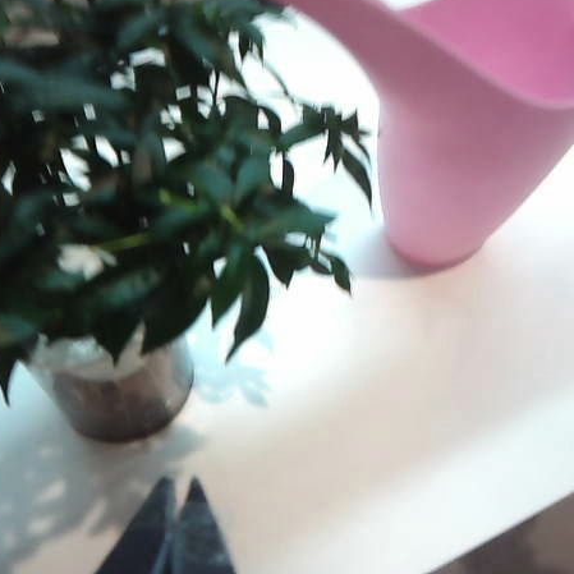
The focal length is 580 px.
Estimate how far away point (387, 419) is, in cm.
40.5
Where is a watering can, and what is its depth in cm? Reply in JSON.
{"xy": [505, 120], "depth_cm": 30.6}
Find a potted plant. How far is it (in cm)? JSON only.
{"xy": [91, 139], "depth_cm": 16.2}
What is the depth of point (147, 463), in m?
0.40
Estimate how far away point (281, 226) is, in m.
0.15
